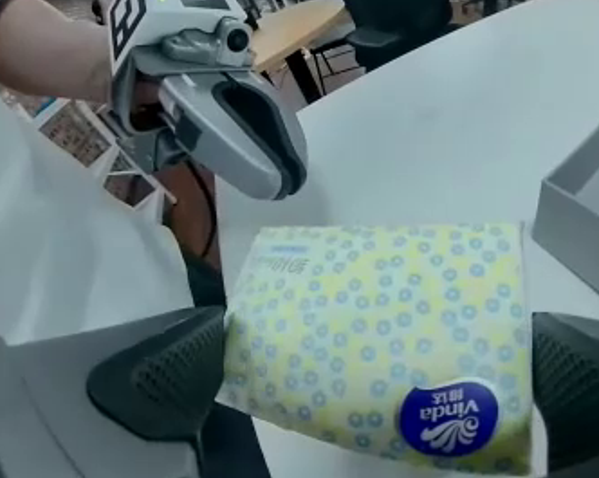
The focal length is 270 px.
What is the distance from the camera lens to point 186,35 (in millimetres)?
154

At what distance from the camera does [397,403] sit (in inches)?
2.60

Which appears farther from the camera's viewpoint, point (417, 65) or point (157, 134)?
point (417, 65)

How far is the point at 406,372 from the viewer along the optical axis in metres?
0.075

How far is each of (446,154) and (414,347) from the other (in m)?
0.201

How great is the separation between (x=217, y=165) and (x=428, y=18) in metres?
1.156

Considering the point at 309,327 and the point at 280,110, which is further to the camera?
the point at 280,110

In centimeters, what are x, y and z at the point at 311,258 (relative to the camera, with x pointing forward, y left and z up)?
(10.6, -0.4, -0.8)

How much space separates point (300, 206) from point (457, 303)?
20.5 cm

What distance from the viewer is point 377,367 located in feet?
0.257

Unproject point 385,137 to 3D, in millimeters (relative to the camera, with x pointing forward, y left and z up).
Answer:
(255, -86, 103)

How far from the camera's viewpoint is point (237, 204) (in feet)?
1.022

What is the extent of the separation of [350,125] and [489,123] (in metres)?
0.155

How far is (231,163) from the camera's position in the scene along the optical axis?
14.7 cm

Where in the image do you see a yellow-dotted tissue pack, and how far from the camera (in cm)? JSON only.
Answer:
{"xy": [385, 343], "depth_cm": 7.3}

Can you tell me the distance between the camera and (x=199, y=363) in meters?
0.082

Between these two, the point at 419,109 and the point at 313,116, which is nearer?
the point at 419,109

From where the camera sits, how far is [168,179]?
234.0 centimetres
